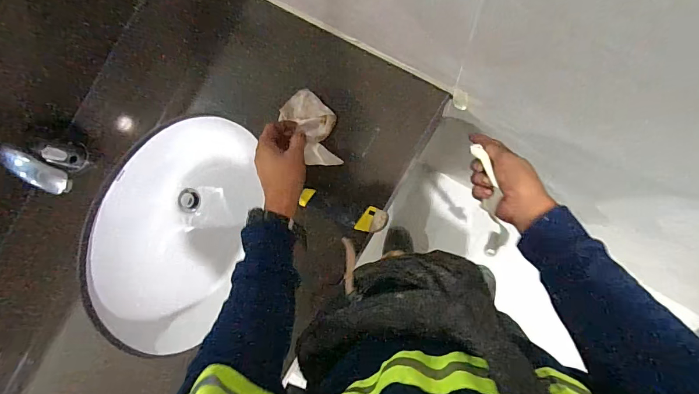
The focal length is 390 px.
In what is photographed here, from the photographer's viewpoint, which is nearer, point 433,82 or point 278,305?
point 278,305

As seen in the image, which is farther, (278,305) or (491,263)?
(491,263)

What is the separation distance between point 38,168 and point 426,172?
1114mm

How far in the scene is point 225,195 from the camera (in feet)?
2.88

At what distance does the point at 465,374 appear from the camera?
0.30 m

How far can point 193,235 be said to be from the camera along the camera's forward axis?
0.87 m

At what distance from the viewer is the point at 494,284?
1.32 m

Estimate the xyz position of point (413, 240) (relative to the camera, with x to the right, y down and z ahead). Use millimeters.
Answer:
(241, 162, 1443)

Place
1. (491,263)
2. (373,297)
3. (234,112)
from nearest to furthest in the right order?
1. (373,297)
2. (234,112)
3. (491,263)

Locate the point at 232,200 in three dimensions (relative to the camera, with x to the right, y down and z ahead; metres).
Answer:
(-0.270, 0.007, 0.887)

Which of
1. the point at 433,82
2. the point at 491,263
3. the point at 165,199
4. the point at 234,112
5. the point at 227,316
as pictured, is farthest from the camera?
the point at 491,263

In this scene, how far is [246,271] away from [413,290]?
0.713 ft

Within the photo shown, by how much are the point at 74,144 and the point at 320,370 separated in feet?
2.03

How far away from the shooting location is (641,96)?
0.36 metres

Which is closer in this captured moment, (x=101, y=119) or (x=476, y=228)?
(x=101, y=119)

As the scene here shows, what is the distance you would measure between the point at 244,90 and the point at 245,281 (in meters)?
0.62

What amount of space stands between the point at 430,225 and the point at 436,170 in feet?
0.67

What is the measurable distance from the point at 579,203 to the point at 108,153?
0.95 meters

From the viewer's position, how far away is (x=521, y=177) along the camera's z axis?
497 millimetres

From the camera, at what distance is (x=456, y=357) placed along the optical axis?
1.080 feet

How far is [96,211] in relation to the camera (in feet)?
2.39

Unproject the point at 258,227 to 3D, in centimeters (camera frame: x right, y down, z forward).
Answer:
(-11.7, 3.8, 49.4)

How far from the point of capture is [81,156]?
0.72m
